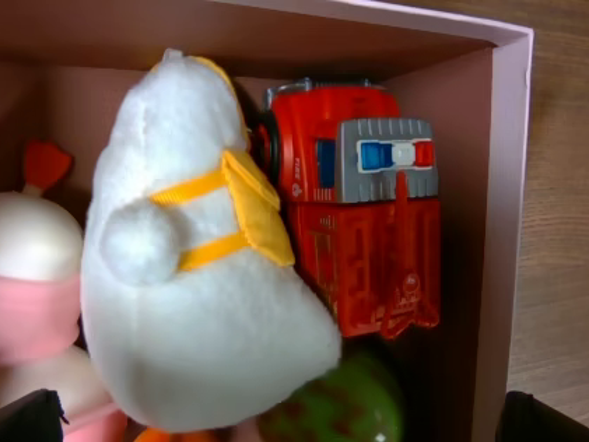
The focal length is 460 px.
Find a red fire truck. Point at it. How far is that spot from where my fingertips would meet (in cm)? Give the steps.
Where the fingertips would meet: pixel (277, 413), depth ≈ 9.5 cm
Red fire truck: pixel (344, 154), depth ≈ 15.1 cm
Ahead = object depth − fingertip depth = 15.1 − 9.5 = 5.6 cm
Right of the fingertips ≈ 2.2 cm
Down from the fingertips ≈ -6.6 cm
Total distance = √(ahead² + right² + down²) = √(5.6² + 2.2² + (-6.6)²) = 8.9 cm
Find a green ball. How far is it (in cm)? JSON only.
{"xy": [332, 431], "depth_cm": 17.5}
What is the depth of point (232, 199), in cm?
14.0
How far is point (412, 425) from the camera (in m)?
0.204
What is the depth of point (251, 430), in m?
0.227
